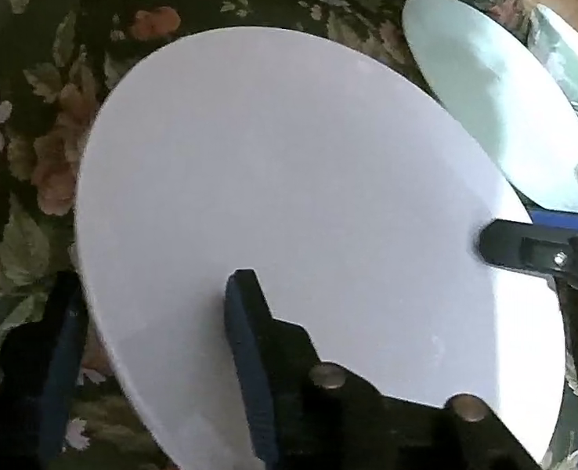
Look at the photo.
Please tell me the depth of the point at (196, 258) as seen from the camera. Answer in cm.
13.0 cm
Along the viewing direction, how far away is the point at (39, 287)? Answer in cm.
13.3 cm
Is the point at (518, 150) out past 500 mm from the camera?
no
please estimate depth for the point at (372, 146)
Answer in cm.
19.6 cm
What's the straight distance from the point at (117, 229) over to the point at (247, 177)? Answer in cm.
5.7 cm
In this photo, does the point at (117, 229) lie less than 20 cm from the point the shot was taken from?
yes
